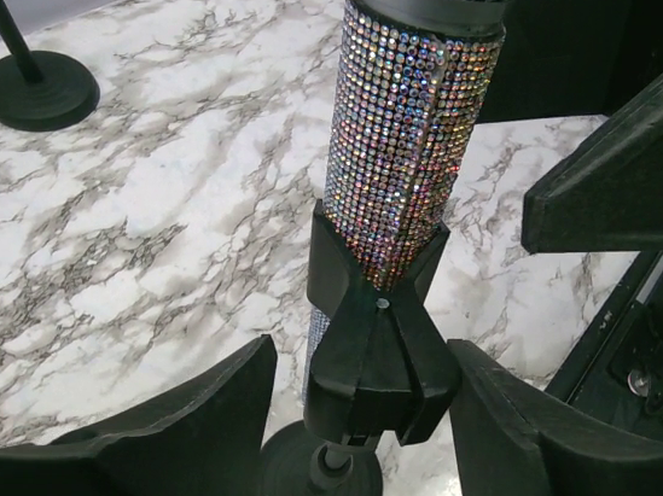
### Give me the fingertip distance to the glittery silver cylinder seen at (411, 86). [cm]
7.9 cm

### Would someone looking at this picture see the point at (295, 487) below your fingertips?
yes

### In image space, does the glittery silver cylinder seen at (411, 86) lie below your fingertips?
no

